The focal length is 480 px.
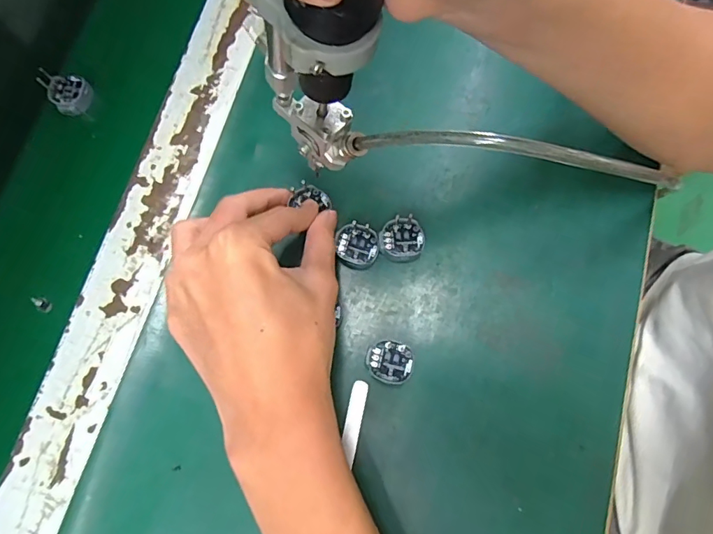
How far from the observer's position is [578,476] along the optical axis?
0.898ft

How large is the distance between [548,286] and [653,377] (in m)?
0.204

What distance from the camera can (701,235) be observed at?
545 mm

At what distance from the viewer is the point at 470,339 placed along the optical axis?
0.294m

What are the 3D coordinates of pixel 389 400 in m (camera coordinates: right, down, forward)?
(0.020, 0.080, 0.287)

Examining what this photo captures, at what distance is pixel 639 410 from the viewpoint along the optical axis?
0.418m

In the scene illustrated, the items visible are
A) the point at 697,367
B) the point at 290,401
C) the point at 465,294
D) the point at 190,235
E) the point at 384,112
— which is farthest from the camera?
the point at 697,367

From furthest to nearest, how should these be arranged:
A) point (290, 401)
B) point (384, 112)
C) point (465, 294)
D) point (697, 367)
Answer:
point (697, 367)
point (384, 112)
point (465, 294)
point (290, 401)

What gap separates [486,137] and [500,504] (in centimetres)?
20.5

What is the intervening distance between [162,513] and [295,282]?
0.158m

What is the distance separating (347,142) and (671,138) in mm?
177

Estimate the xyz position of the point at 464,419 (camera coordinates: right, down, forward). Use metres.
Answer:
(0.064, 0.090, 0.282)

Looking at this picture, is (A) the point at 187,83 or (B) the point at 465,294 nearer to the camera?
(B) the point at 465,294

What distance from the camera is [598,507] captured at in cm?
27.1

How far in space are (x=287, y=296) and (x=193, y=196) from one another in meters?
0.135

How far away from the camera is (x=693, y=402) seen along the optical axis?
15.22 inches

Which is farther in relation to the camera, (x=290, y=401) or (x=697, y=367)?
(x=697, y=367)

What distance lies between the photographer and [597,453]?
0.909ft

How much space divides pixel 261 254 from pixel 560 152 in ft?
0.459

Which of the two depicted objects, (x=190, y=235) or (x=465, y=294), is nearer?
(x=190, y=235)

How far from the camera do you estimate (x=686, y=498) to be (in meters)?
0.410

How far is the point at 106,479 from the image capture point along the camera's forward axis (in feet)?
0.915

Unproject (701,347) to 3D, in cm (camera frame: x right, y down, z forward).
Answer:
(28.1, 6.5, 38.4)
